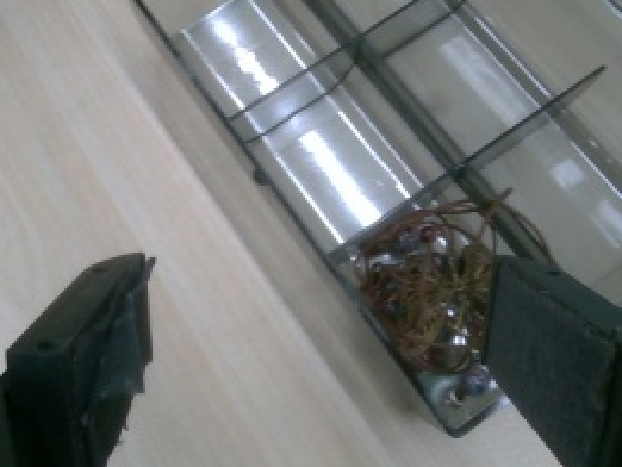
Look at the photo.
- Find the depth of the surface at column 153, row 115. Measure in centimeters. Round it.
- 21 centimeters
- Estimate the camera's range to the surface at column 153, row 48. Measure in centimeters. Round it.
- 22 centimeters
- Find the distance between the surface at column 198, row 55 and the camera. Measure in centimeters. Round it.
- 21 centimeters
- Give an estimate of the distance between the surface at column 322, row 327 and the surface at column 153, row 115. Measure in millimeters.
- 109 millimeters
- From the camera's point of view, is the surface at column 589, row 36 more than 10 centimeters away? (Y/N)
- Y
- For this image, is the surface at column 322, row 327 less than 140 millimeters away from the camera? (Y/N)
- N
